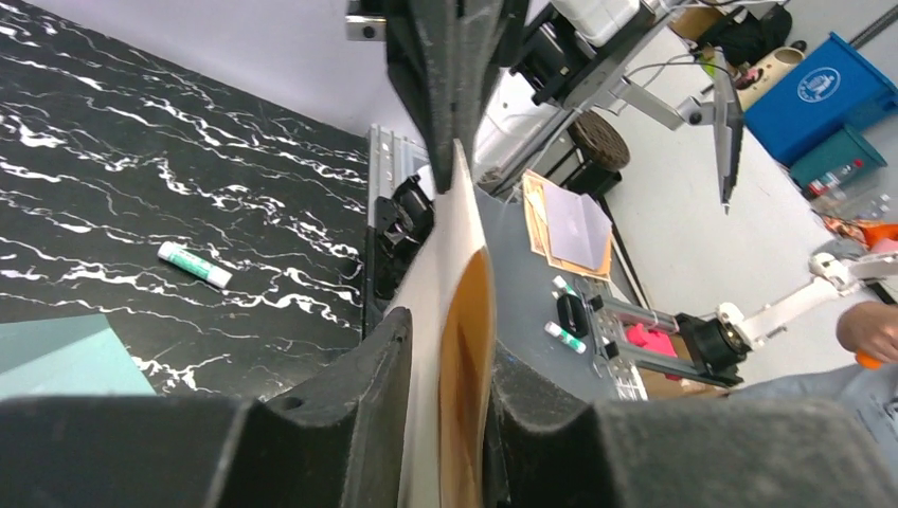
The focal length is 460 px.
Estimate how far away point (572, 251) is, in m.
1.01
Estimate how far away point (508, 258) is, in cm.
89.2
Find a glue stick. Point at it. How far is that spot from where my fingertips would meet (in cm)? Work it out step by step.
Where the fingertips would meet: at (433, 313), depth ≈ 14.9 cm
Glue stick: at (189, 261), depth ≈ 52.8 cm
Forward = object depth - fingertip depth = 52.8 - 14.9 = 37.9 cm
Right of the fingertips ≈ -29.0 cm
Down from the fingertips ≈ -1.4 cm
Distance = sqrt(forward^2 + right^2 + down^2) = sqrt(37.9^2 + (-29.0)^2 + (-1.4)^2) = 47.7 cm
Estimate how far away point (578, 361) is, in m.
0.83
